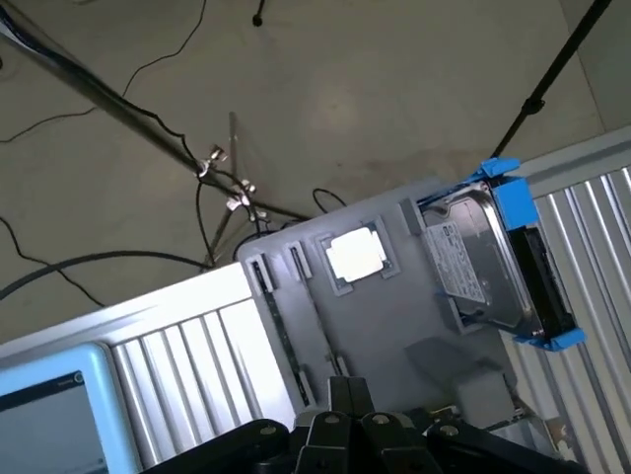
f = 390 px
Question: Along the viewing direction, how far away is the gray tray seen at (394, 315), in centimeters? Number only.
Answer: 36.6

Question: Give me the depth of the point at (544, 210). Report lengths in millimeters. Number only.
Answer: 383

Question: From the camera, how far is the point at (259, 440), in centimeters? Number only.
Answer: 9.5

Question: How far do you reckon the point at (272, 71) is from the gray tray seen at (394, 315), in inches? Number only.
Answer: 43.2

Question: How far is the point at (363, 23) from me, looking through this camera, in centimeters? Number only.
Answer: 127.0

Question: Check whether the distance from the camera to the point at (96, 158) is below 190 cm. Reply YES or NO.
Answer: YES.

